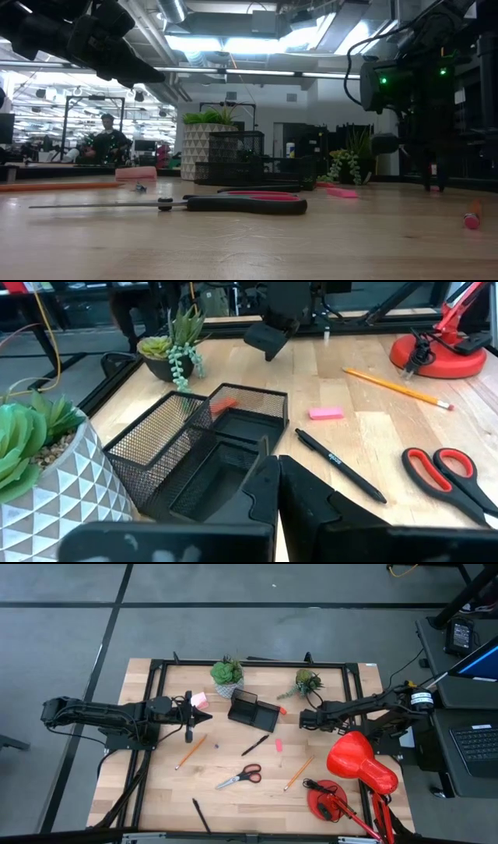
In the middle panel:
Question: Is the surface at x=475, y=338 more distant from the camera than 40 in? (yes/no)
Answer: no

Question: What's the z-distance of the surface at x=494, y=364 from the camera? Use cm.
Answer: Around 48.0 cm.

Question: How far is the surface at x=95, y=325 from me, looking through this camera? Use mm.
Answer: It's about 3398 mm away.

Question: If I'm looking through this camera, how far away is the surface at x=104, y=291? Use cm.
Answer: The depth is 175.6 cm.

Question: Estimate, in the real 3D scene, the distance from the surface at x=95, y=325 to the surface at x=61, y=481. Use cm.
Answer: Close to 391.1 cm.

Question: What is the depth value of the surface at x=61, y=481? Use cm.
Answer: Depth: 18.8 cm.

